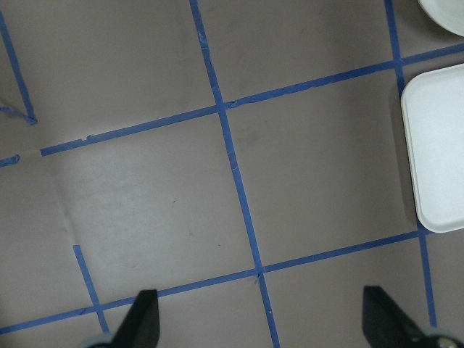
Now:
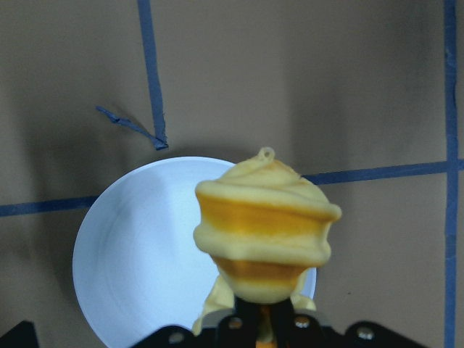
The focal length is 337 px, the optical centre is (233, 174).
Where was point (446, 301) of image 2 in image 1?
[241, 198]
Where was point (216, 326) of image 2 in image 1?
on the gripper
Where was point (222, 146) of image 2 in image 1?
[71, 115]
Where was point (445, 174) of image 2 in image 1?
[217, 113]
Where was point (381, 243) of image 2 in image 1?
[188, 165]
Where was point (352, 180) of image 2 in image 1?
[159, 125]
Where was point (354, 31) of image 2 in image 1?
[137, 30]
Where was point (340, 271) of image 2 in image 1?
[165, 187]
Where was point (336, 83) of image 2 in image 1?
[134, 65]
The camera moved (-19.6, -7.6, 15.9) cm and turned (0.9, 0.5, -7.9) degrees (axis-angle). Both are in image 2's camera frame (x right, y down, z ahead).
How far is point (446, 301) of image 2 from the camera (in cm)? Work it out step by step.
Same point in image 1: (241, 198)
Lens distortion: small
With the camera's turn undone = (241, 198) rotated by (-0.9, -0.5, 7.9) degrees = (234, 204)
Shift in x = 234 − 446 = -212 px
Pixels from centre = 234 − 233 = 1 px
Depth = (focal length × move right − pixels from centre × move ahead) / shift = (337 × (-19.6) − 1 × 15.9) / (-212) = (-6605.2 − 15.9) / (-212) = -6621.1 / (-212) = 31.2 cm
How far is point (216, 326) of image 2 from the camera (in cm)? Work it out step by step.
Same point in image 1: it moves with the camera, so can't triangulate
Depth ≈ 11.9 cm
